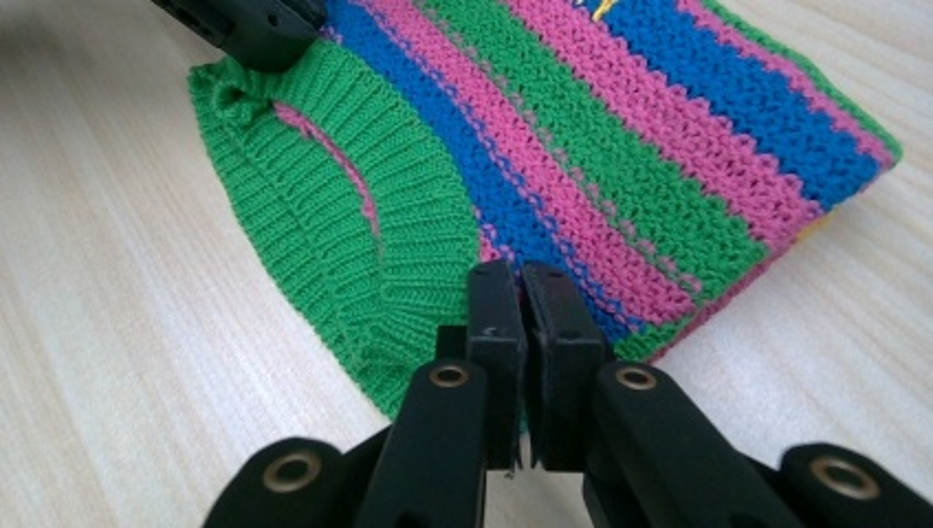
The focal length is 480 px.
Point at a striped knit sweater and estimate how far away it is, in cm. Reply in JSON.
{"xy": [604, 137], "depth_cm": 9.7}
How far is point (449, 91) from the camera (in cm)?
11.5
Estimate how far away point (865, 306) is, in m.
0.111
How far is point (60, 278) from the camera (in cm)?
14.3
